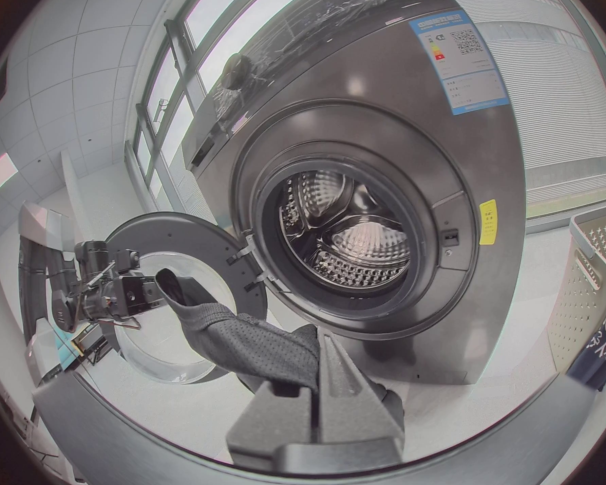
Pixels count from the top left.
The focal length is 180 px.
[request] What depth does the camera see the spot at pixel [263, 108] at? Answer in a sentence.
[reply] The spot at pixel [263, 108] is at a depth of 21.1 cm.
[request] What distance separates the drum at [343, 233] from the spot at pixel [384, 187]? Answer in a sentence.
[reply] The spot at pixel [384, 187] lies at a distance from the drum at [343, 233] of about 42.4 cm.
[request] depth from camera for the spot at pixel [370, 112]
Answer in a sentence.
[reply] The depth of the spot at pixel [370, 112] is 15.6 cm.
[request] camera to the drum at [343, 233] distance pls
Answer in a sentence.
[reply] The range from the camera to the drum at [343, 233] is 61.1 cm.
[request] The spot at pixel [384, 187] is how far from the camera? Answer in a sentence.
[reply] Seen from the camera, the spot at pixel [384, 187] lies at a depth of 19.2 cm.
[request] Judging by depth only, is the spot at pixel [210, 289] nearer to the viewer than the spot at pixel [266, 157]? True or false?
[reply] False
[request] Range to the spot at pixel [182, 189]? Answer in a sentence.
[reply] The spot at pixel [182, 189] appears at a camera distance of 209.9 cm.
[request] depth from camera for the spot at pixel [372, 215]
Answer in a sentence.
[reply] The spot at pixel [372, 215] lies at roughly 50.9 cm from the camera.
